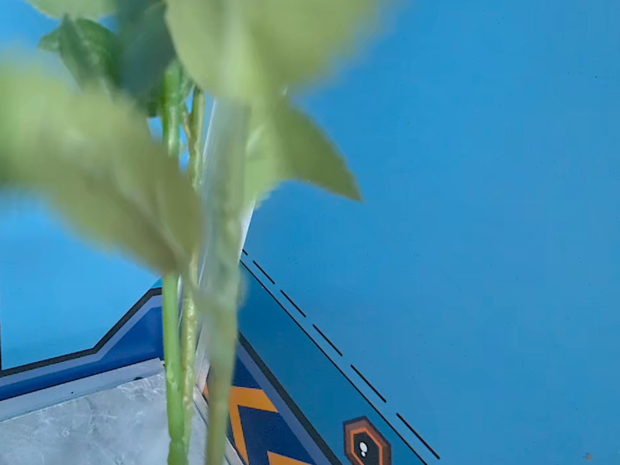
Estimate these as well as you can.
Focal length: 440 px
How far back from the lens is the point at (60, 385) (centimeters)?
41.1 cm.
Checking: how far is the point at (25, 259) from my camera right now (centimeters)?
33.3 cm.
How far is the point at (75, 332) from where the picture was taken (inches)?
15.9 in.
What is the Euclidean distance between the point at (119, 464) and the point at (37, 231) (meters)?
0.205 m.
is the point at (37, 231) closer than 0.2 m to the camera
No.
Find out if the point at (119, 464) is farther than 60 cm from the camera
No.
